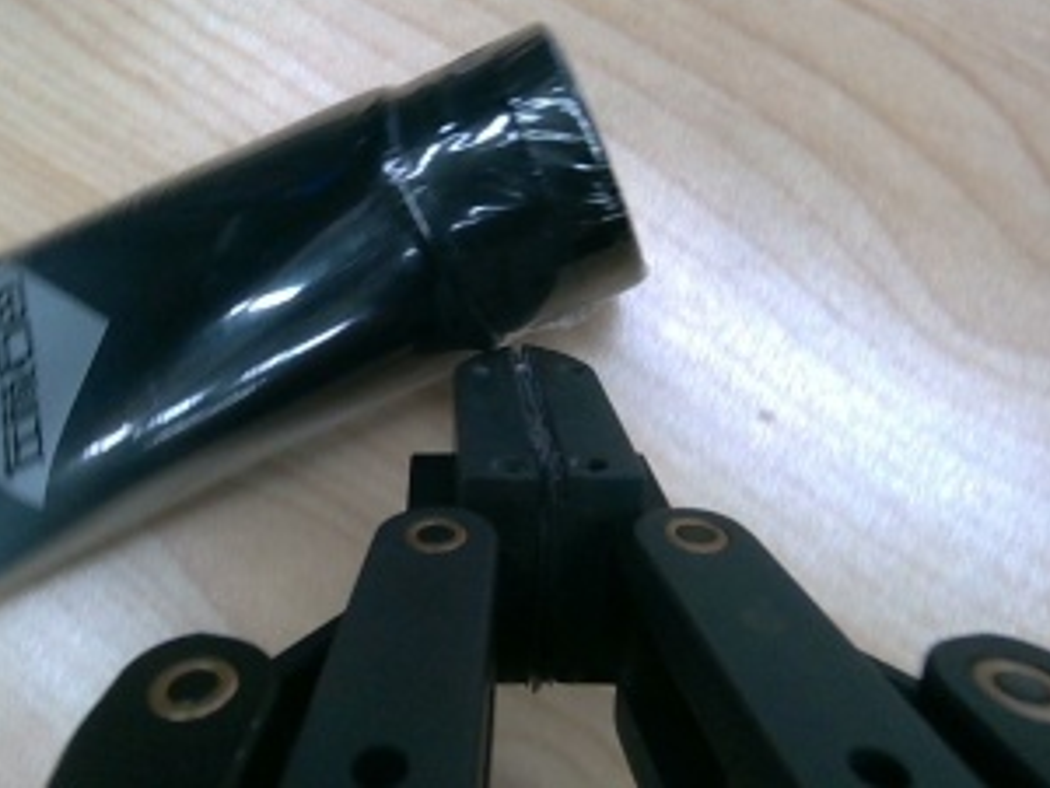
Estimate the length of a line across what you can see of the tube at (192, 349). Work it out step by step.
Real size: about 4.3 cm
Opposite edges: (121, 204), (248, 461)
Size in pixels = sqrt((248 - 121)^2 + (461 - 204)^2) = 287 px
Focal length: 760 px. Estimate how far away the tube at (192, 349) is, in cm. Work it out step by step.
Depth = focal length * real size / size in pixels = 760 * 4.3 / 287 = 11.4 cm
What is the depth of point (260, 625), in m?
0.125
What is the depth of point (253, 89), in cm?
13.8
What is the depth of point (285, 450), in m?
0.128
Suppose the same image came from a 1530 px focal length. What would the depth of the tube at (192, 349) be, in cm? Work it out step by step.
Depth = focal length * real size / size in pixels = 1530 * 4.3 / 287 = 22.9 cm
